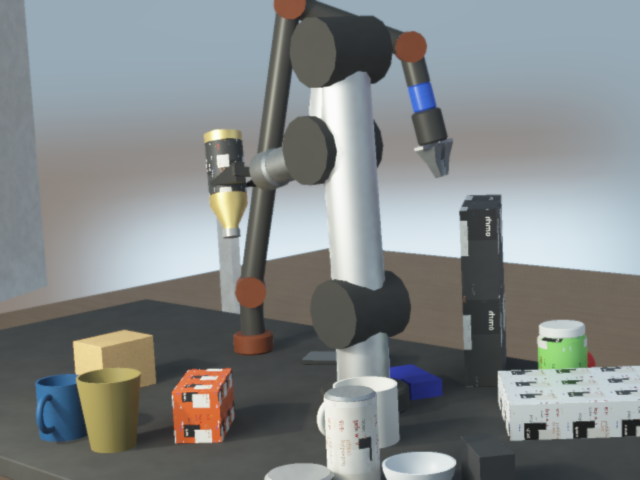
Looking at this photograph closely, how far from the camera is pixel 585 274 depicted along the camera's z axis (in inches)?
276.82

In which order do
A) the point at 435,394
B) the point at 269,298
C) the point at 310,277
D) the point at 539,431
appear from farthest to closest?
the point at 310,277
the point at 269,298
the point at 435,394
the point at 539,431

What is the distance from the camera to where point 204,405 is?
6.202 ft

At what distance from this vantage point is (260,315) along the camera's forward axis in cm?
243.7

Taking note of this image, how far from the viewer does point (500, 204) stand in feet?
7.292

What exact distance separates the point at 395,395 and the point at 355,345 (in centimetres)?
15.6

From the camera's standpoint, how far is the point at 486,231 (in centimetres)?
208.8

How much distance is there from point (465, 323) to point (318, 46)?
1.680 feet

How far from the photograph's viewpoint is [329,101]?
6.382ft

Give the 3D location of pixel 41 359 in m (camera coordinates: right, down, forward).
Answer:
(-0.520, 0.223, 2.484)

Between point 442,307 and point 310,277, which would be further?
point 310,277

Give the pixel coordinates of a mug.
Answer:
[59,409]

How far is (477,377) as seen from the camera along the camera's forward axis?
212.6 cm

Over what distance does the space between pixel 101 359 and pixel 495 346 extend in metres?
0.639

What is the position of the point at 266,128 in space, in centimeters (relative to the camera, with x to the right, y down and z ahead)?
(-9.6, -20.0, 238.6)

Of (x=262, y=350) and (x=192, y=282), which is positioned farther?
(x=192, y=282)

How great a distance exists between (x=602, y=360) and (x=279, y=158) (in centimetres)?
336.5

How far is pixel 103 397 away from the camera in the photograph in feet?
6.074
